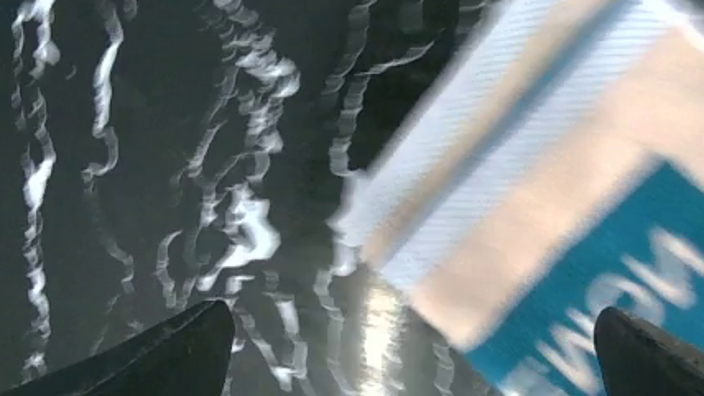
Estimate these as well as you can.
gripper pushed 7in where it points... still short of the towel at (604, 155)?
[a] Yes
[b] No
b
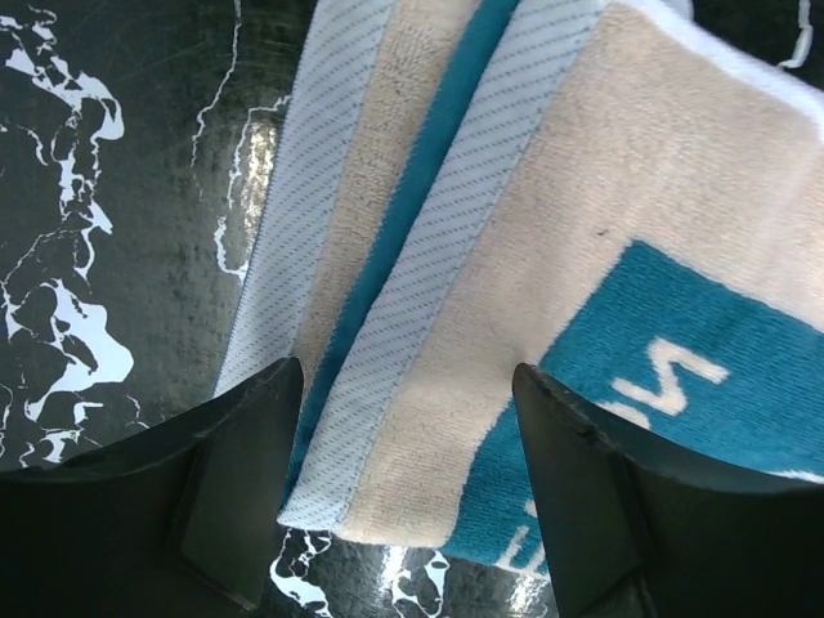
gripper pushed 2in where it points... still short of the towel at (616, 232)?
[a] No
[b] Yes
a
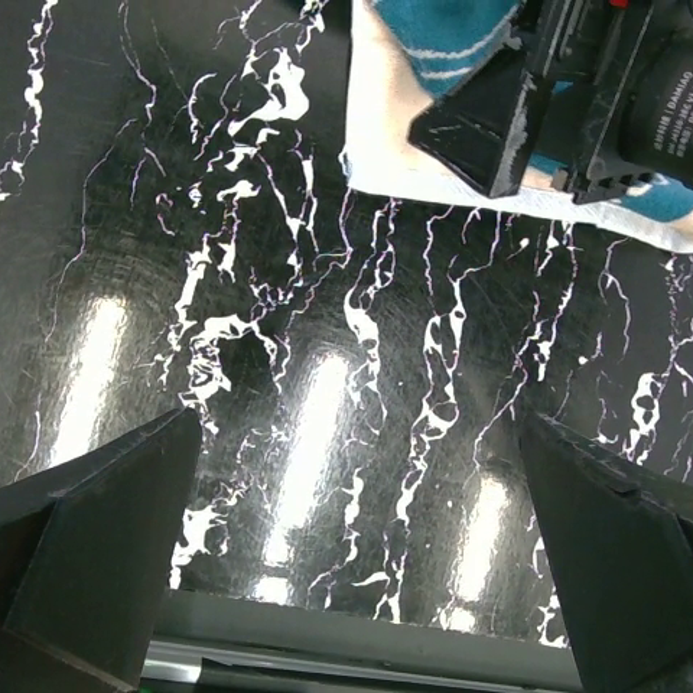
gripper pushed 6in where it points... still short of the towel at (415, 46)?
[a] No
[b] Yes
b
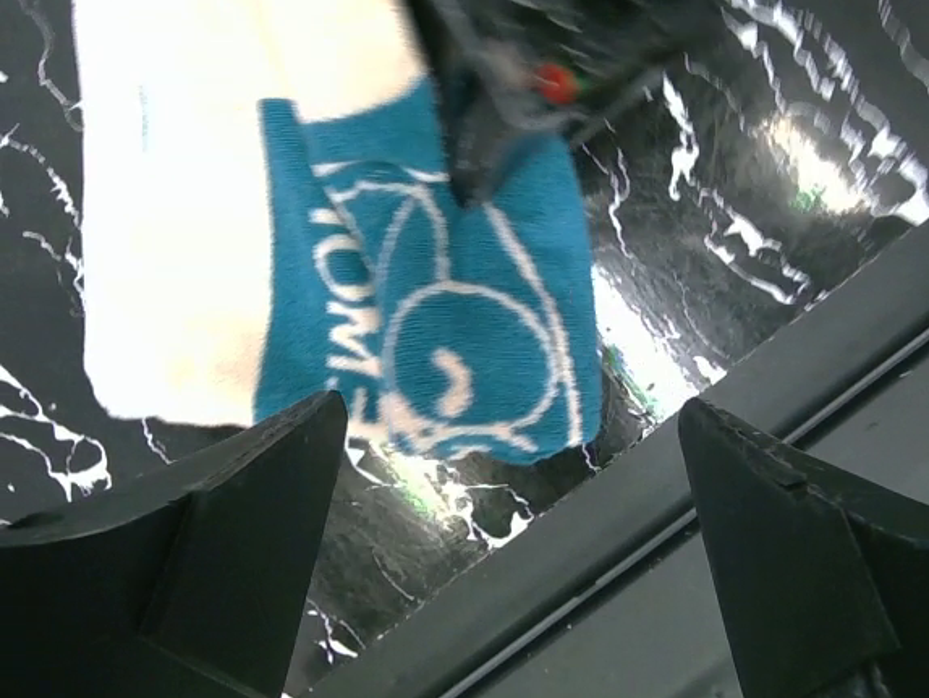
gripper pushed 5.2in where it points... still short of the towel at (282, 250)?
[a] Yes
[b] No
b
